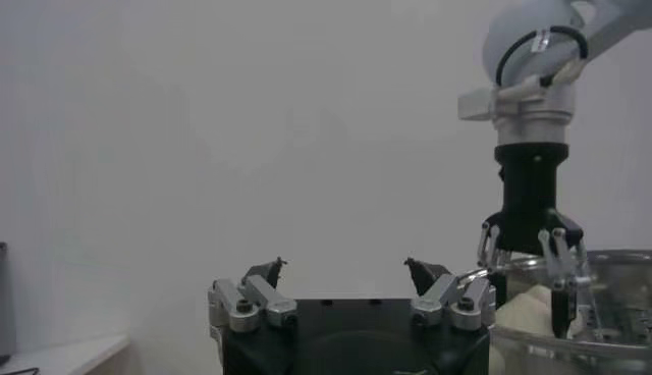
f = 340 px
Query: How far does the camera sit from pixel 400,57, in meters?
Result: 0.648 meters
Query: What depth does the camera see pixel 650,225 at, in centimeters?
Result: 65.3 centimeters
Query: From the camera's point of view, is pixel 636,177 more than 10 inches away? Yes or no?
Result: yes
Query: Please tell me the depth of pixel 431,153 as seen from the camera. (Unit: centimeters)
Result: 65.3 centimeters
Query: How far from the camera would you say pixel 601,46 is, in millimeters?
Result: 303 millimeters
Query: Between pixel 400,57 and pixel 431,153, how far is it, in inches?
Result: 7.6 inches
